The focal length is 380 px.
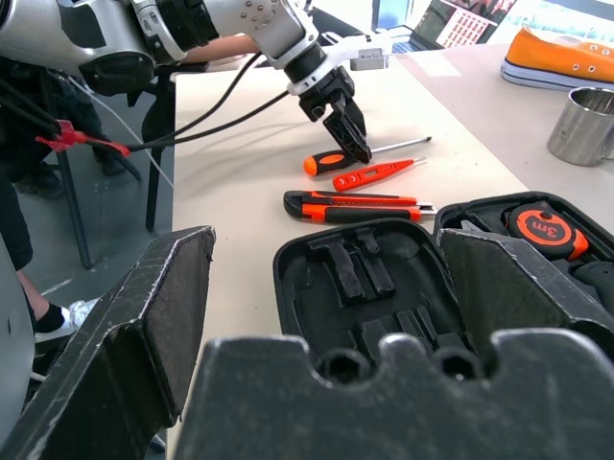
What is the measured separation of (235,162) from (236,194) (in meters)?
0.06

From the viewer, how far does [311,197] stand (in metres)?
0.39

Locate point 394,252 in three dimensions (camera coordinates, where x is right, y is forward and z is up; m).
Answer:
(0.081, 0.342, -0.025)

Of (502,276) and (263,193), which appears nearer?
(502,276)

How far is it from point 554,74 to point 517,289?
0.69 meters

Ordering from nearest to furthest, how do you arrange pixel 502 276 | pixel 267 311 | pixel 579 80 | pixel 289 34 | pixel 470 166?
pixel 502 276 < pixel 267 311 < pixel 289 34 < pixel 470 166 < pixel 579 80

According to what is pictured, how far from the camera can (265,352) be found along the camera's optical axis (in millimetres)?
49

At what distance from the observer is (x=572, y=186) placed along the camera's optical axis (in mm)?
436

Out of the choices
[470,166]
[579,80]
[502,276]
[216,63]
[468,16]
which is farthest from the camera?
[468,16]

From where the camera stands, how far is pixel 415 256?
1.110ft

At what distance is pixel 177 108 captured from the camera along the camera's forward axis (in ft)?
1.86

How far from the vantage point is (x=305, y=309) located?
0.991ft

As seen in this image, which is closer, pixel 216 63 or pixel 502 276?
pixel 502 276

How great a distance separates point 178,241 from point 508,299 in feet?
0.21

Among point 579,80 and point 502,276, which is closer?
point 502,276

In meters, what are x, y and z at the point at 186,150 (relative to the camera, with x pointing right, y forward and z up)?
(-0.149, 0.489, 0.094)

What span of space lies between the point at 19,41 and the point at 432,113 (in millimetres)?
485

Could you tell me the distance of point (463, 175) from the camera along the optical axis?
0.45 meters

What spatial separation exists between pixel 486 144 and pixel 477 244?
47.5cm

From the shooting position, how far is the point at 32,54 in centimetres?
30.8

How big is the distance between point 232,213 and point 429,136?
0.28 metres

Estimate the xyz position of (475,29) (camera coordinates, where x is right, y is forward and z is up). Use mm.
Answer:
(453, 1012, 517)

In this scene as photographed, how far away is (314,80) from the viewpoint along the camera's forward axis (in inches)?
16.13
